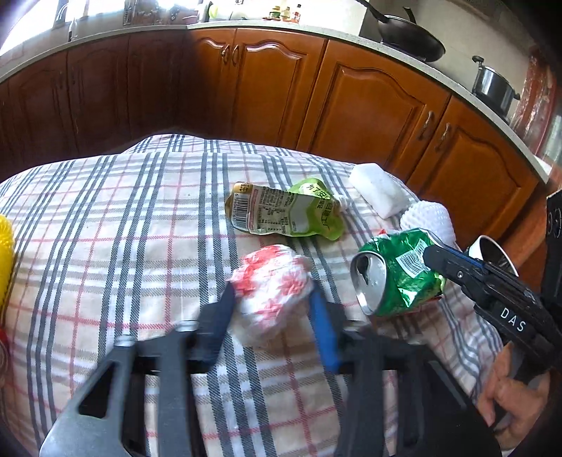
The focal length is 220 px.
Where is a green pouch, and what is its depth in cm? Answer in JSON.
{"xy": [288, 210], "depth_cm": 19.7}
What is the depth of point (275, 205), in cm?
19.1
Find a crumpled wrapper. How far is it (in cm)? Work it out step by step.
Location: (272, 291)
Endpoints: (236, 295), (309, 294)
Size in pixels = √((309 − 236)² + (295 − 294)²) = 73 px
Physical size ≈ 3.7 cm
Depth = focal length × physical size ÷ size in pixels = 220 × 3.7 ÷ 73 = 11.2 cm
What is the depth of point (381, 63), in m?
0.471
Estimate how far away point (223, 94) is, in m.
0.918
